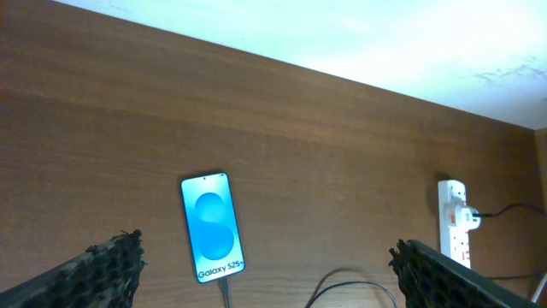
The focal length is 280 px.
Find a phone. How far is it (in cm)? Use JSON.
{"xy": [215, 242], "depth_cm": 42.6}
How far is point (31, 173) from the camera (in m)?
0.361
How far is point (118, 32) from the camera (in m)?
0.432
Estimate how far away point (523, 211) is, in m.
0.760
